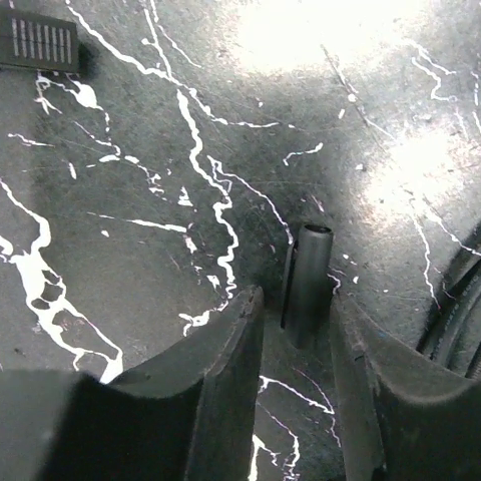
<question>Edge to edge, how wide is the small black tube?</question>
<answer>Roughly 0.6 inches.</answer>
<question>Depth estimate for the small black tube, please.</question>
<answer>It's about 5.5 inches away.</answer>
